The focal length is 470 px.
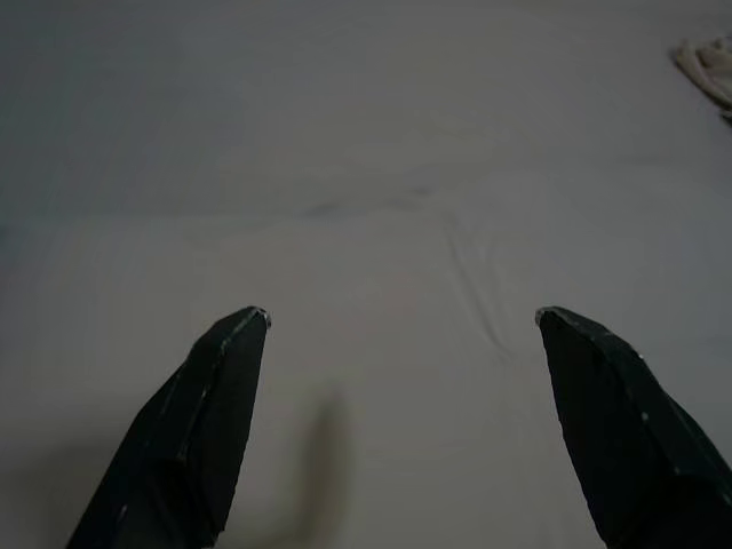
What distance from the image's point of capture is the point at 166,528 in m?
0.067

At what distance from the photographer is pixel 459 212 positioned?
0.329 meters

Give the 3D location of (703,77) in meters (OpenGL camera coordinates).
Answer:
(0.537, 0.313, -0.744)

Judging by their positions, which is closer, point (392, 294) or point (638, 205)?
point (392, 294)

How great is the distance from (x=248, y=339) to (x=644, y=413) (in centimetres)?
7.1

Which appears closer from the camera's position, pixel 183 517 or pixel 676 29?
pixel 183 517

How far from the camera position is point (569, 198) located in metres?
0.368

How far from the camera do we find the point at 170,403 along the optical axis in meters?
0.071

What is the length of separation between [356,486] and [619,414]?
0.495ft

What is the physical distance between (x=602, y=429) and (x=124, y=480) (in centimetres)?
7.5

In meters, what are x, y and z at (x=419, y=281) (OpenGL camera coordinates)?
(0.030, -0.005, -0.280)

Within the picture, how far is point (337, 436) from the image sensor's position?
214 mm

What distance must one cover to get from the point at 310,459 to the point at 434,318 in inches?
4.01

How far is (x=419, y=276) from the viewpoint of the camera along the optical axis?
28.2 centimetres

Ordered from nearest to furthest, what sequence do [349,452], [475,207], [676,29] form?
[349,452] < [475,207] < [676,29]

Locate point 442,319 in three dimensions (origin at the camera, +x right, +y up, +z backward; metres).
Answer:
(0.042, -0.026, -0.265)

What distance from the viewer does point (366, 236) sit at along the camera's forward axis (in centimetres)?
29.5

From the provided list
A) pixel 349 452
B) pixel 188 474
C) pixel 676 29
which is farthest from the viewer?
pixel 676 29

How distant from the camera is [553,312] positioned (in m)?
0.103

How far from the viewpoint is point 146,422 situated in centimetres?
6.8

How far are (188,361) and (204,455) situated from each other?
16 millimetres

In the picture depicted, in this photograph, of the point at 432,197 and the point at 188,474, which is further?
the point at 432,197
